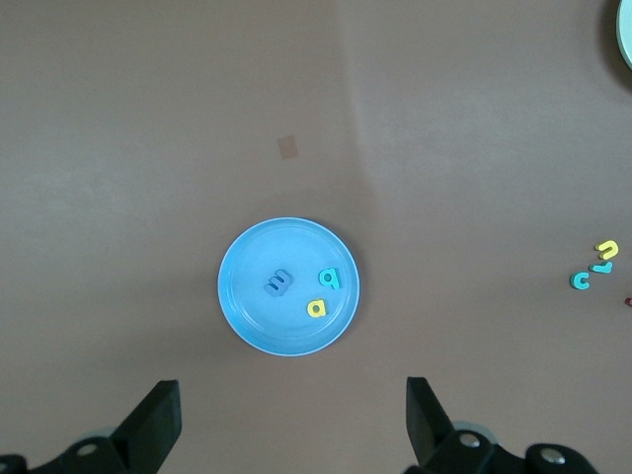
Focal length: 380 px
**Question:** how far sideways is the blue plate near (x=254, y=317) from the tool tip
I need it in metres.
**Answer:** About 0.085 metres to the left.

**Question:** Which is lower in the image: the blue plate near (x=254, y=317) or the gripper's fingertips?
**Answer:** The gripper's fingertips are lower in the image.

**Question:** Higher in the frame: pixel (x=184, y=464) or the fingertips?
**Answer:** In the frame, the fingertips appear higher than pixel (x=184, y=464).

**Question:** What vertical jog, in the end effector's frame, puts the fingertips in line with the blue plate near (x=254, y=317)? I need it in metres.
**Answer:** It's 0.083 metres down.

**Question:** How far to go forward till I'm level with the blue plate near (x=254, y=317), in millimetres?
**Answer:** Estimated 386 millimetres.

